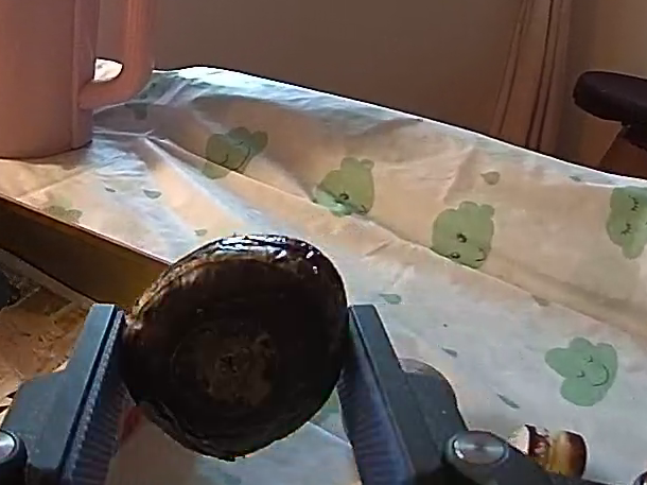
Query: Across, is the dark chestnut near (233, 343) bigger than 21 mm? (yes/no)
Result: Yes
